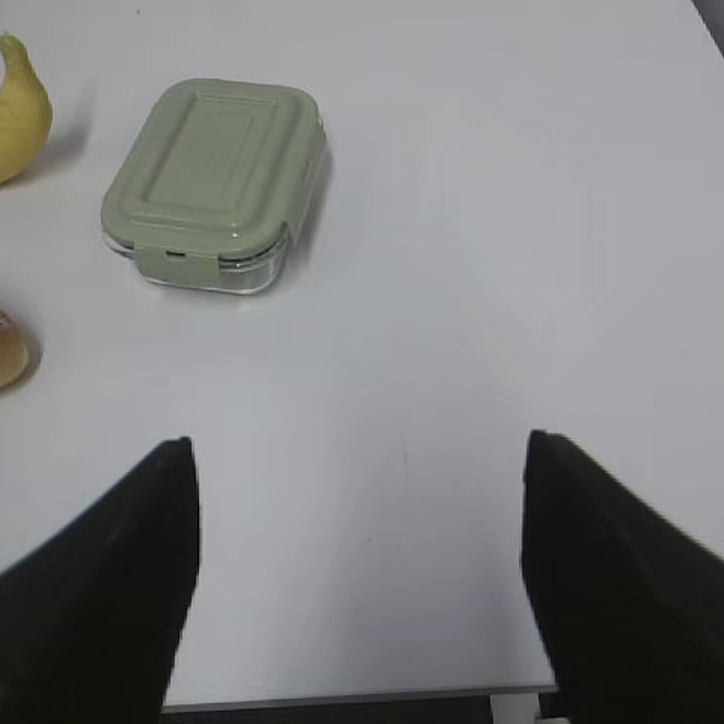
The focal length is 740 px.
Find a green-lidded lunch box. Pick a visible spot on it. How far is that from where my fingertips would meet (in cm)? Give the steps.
Where the fingertips would meet: pixel (359, 489), depth ≈ 12.1 cm
Green-lidded lunch box: pixel (210, 192), depth ≈ 40.5 cm
Ahead = object depth − fingertip depth = 40.5 − 12.1 = 28.4 cm
Right of the fingertips ≈ -8.4 cm
Down from the fingertips ≈ -10.3 cm
Straight-line distance = √(ahead² + right² + down²) = √(28.4² + (-8.4)² + (-10.3)²) = 31.4 cm
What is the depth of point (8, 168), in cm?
48.0
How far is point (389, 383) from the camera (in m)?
0.40
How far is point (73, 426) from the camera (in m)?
0.39
